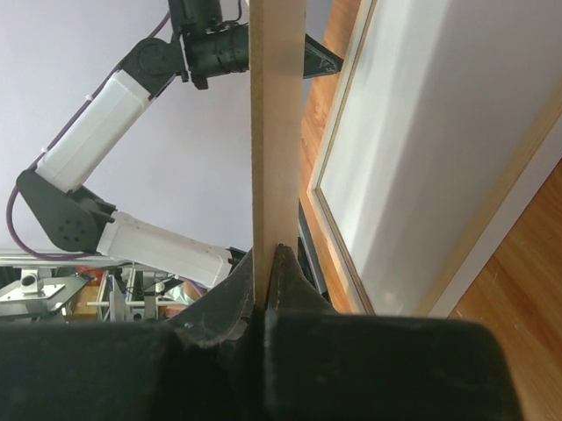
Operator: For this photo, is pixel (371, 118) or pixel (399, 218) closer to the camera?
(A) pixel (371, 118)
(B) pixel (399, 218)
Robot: (B) pixel (399, 218)
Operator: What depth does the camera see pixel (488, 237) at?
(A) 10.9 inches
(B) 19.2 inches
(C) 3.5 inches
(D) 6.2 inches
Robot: (A) 10.9 inches
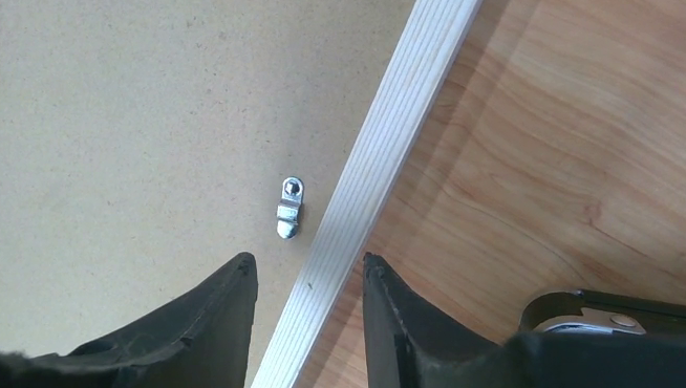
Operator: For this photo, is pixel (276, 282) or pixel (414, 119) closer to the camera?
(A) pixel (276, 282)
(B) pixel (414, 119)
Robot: (B) pixel (414, 119)
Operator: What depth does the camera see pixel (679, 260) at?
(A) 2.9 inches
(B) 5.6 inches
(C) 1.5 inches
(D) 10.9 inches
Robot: (B) 5.6 inches
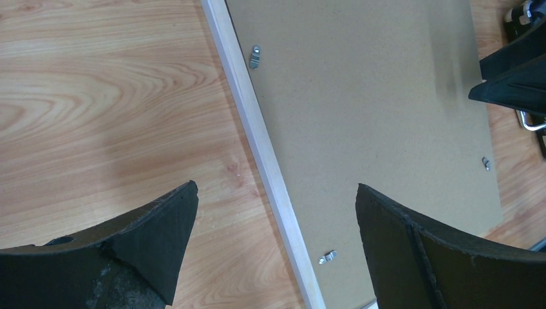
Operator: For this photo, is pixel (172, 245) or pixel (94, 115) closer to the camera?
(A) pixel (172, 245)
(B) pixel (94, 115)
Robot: (A) pixel (172, 245)
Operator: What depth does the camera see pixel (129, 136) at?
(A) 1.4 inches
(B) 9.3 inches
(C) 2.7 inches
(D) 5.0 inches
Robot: (B) 9.3 inches
